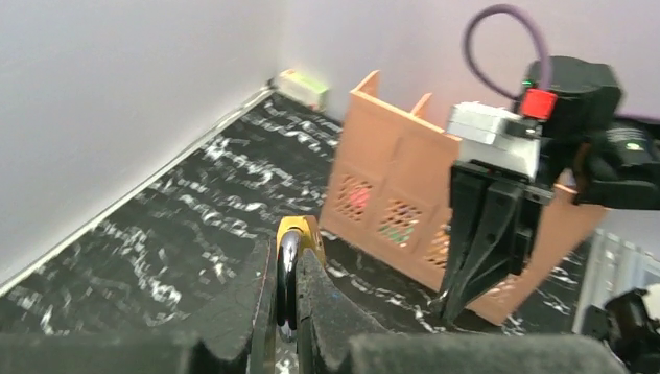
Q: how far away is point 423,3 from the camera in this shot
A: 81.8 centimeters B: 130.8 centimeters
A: A
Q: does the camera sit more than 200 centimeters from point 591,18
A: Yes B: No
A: B
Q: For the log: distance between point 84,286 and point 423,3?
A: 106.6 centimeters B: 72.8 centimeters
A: B
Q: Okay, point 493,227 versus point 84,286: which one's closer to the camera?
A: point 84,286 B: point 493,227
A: B
